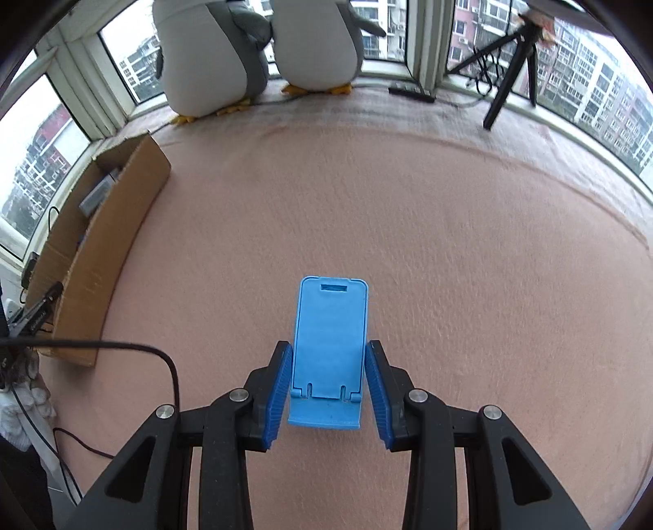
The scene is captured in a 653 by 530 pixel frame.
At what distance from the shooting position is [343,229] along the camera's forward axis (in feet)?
0.637

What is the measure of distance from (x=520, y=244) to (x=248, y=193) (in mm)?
257

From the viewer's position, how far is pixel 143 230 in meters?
0.220

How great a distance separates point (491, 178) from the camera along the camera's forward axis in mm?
207

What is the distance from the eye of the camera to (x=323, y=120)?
259 mm

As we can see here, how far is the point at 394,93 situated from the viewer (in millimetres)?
283

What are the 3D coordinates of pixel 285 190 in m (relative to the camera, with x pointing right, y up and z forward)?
(-0.039, 0.084, 0.216)

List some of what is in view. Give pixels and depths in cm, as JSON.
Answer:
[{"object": "pink blanket", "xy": [449, 244], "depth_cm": 18.2}, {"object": "blue phone stand", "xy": [330, 350], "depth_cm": 11.3}]

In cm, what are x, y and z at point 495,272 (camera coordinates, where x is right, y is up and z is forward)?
(13.4, 0.8, 17.0)

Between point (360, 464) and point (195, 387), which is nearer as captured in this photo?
point (360, 464)

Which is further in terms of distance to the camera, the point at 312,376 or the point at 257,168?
the point at 257,168

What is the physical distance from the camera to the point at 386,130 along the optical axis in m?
0.243

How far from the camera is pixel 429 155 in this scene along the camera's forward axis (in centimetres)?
22.2

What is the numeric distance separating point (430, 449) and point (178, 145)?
41.5 cm

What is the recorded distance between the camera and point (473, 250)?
179 mm

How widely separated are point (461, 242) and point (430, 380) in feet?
0.363

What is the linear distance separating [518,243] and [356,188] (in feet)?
0.517

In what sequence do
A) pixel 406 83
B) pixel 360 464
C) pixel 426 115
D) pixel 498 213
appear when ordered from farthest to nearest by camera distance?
1. pixel 406 83
2. pixel 426 115
3. pixel 498 213
4. pixel 360 464
